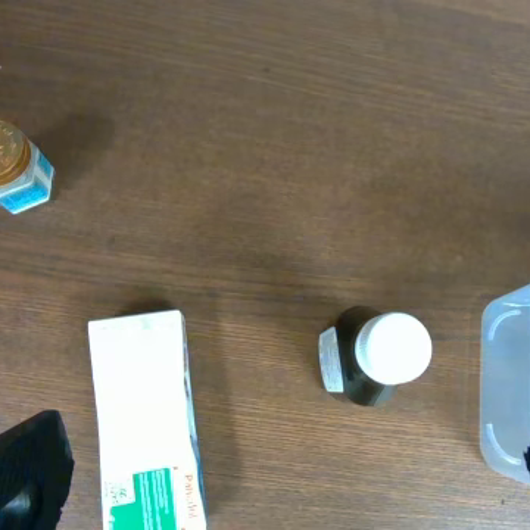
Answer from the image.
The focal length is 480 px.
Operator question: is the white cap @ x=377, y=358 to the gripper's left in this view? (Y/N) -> N
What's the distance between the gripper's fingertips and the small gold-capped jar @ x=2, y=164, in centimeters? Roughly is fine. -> 25 centimeters
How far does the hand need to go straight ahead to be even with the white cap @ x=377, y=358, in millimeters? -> 93 millimeters
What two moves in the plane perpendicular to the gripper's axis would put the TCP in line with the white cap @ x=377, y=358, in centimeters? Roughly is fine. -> 3 centimeters to the right / 5 centimeters down
